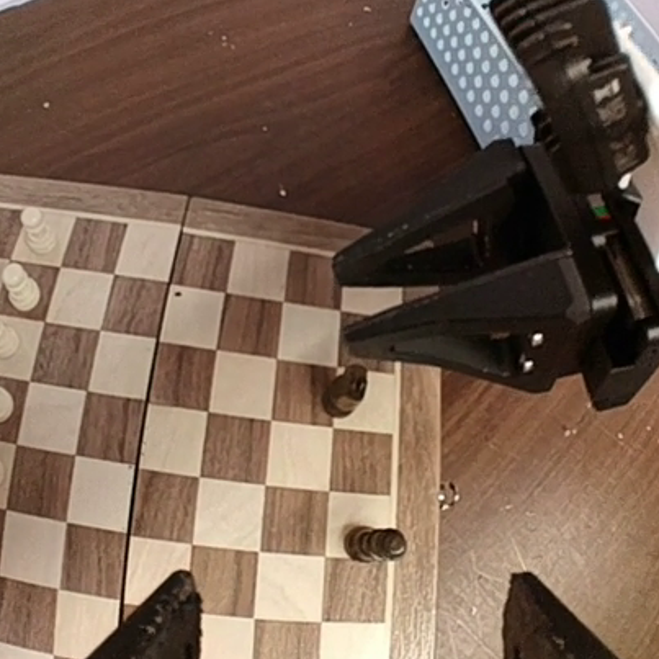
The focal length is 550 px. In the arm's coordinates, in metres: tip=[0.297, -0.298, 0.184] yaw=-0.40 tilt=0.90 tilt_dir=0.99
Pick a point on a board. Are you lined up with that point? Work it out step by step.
Board: at (167, 440)
Going straight down, the gripper lands at: (275, 580)
Error right in the image ≈ -0.052 m
Error up in the image ≈ 0.059 m
Image right, in the arm's axes = (cos(yaw), sin(yaw)) = (cos(-0.40), sin(-0.40)) = (0.921, -0.389)
Image up, in the arm's axes = (-sin(yaw), cos(yaw)) = (0.389, 0.921)
Move = error right × image right + error up × image up = -0.052 × (0.921, -0.389) + 0.059 × (0.389, 0.921) = (-0.025, 0.075) m
Target = tip + move = (0.297, -0.298) + (-0.025, 0.075) = (0.272, -0.223) m
Length of the move = √((-0.025)² + 0.075²) = 0.079 m
Lined up (within 0.02 m)? 0.079 ≥ 0.02, so no
